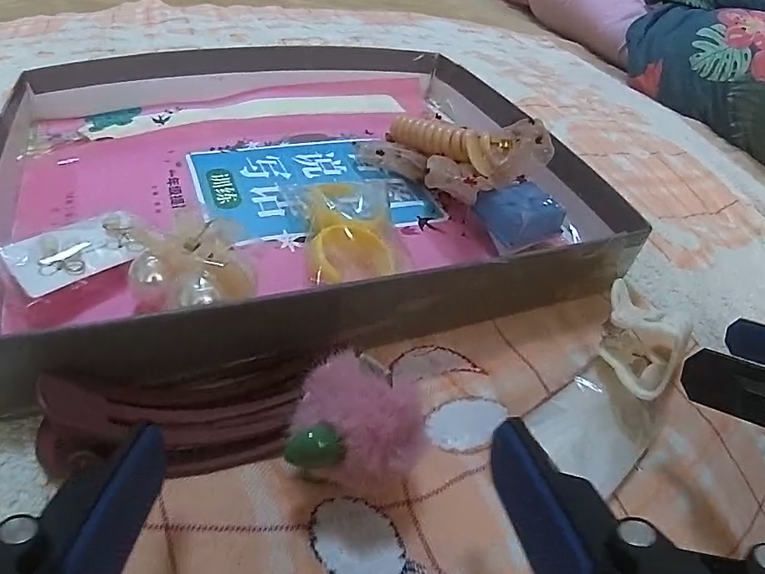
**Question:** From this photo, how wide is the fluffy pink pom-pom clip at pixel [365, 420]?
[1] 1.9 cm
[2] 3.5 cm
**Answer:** [2] 3.5 cm

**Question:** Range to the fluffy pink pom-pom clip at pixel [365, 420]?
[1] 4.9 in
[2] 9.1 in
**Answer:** [1] 4.9 in

